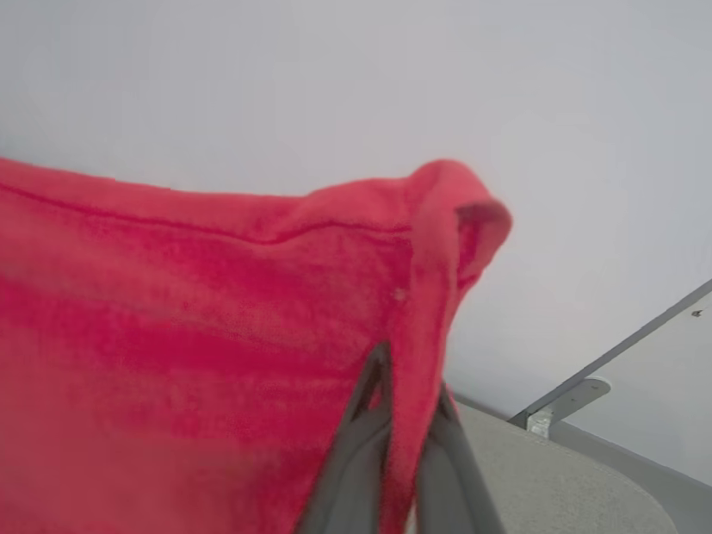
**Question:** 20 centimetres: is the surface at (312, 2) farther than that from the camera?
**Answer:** Yes

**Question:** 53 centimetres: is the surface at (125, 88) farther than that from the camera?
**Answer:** No

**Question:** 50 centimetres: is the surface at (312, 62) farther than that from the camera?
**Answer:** No

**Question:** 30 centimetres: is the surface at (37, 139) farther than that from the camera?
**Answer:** Yes

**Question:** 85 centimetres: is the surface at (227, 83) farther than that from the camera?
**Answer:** No

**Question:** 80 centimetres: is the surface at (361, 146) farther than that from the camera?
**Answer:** No

